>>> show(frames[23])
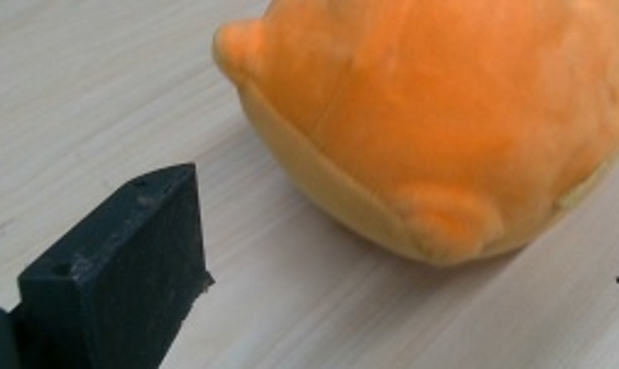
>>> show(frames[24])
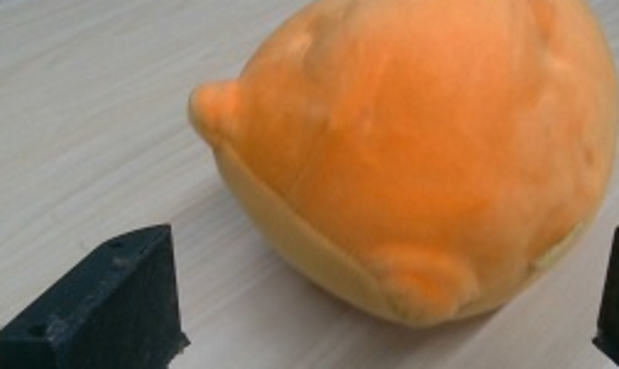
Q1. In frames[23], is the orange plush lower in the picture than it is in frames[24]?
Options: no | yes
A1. no

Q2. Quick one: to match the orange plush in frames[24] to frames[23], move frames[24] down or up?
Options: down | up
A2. up

